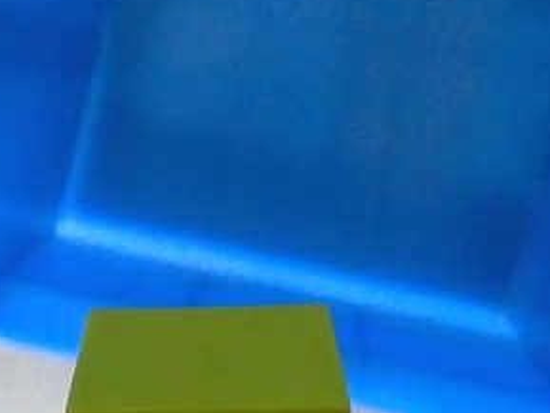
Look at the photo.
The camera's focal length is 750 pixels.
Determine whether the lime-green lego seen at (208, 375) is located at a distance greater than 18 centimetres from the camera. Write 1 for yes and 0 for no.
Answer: 0
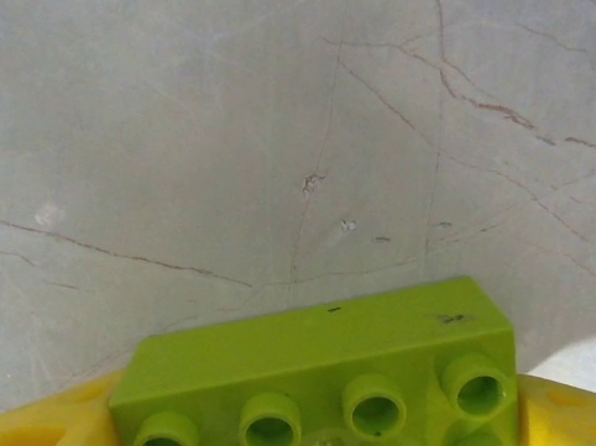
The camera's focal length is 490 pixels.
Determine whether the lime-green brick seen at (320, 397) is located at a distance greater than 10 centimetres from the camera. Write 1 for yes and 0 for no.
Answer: 0
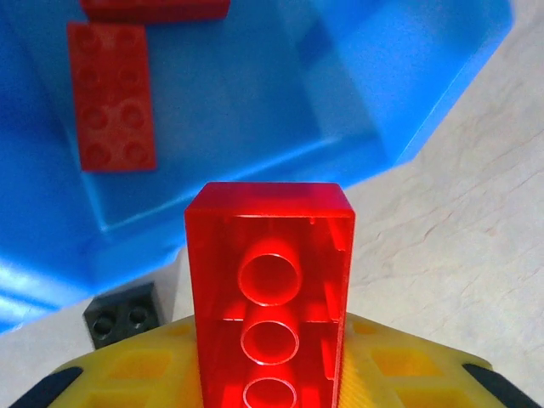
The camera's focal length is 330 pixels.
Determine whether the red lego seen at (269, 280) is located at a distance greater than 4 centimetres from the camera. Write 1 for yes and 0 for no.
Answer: 1
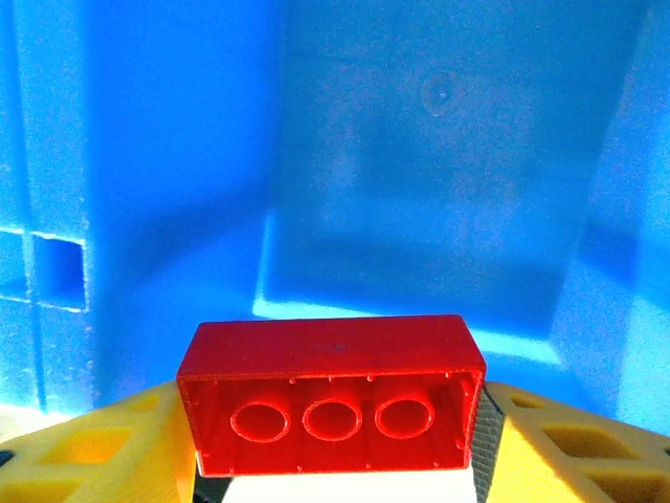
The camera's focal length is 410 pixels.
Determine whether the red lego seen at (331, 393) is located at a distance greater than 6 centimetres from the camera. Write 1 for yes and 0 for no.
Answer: 1
